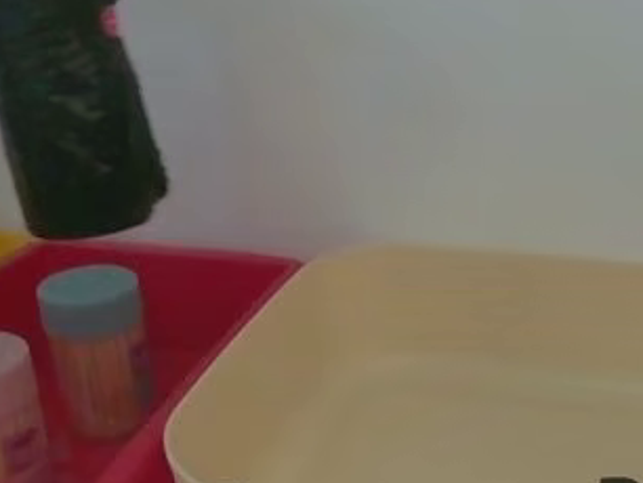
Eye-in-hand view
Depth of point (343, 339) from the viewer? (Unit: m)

0.489

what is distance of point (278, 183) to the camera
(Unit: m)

0.520

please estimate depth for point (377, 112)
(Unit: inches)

18.9

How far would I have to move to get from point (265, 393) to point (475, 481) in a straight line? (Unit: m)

0.113

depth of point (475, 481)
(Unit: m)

0.396

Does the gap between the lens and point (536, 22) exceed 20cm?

yes

